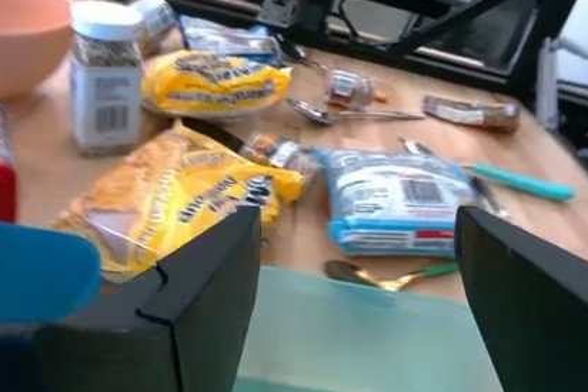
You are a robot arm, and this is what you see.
- Considering only the image's vertical axis, to reach the pale blue handle, which way does the jar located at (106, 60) need to move?
- Down.
- The pale blue handle is the destination. Which way should the jar be pushed: left or right?
- Right.
- With the pale blue handle as reference, answer right or left: where is the metal spoon located at (340, 270) in the image?
- Left.
- The silver spoon located at (324, 117) stays where it is. Does the pale blue handle need to be moved left or right to reach it?
- Left.
- The metal spoon located at (340, 270) remains still. In the picture, must the jar travel down or up to get to it?
- Down.
